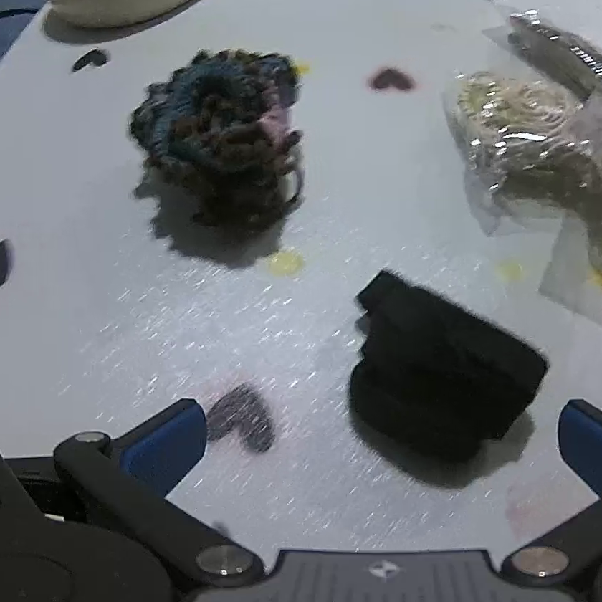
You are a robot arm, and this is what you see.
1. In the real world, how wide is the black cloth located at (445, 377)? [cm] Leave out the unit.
6.6
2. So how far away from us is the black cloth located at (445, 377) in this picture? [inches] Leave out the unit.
7.5
